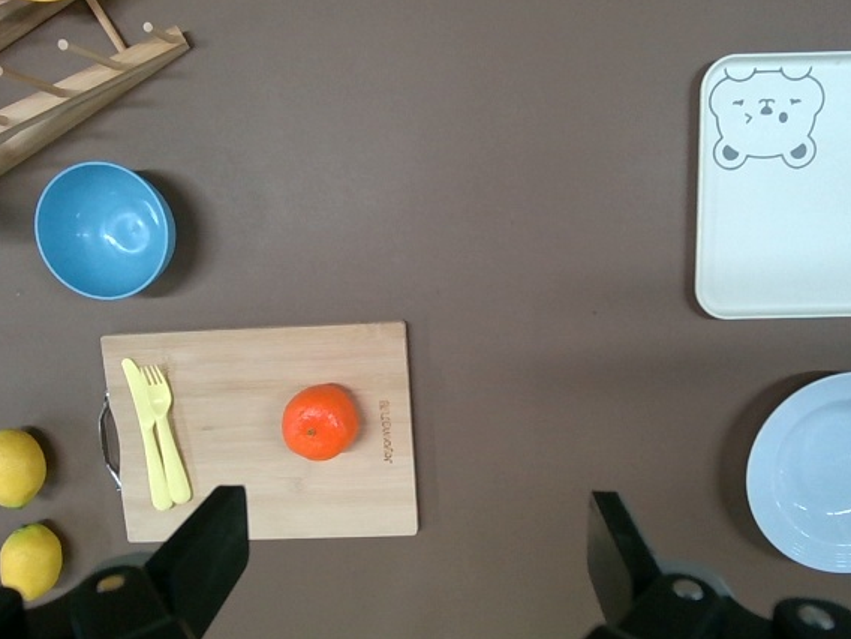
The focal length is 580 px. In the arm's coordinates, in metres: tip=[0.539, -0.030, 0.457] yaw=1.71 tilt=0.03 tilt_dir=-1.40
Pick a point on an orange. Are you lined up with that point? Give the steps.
Orange: at (321, 422)
Going straight down, the gripper lands at: (458, 323)
Error right in the picture ≈ -0.135 m
Error up in the picture ≈ -0.088 m
Picture right, in the arm's axes = (cos(yaw), sin(yaw)) = (cos(1.71), sin(1.71)) = (-0.139, 0.990)
Picture up, in the arm's axes = (-sin(yaw), cos(yaw)) = (-0.990, -0.139)
Move = error right × picture right + error up × picture up = -0.135 × (-0.139, 0.990) + (-0.088) × (-0.990, -0.139) = (0.106, -0.121) m
Target = tip + move = (0.539, -0.030) + (0.106, -0.121) = (0.645, -0.151) m
Length of the move = √(0.106² + (-0.121)²) = 0.161 m
Lined up (within 0.02 m)? 0.161 ≥ 0.02, so no
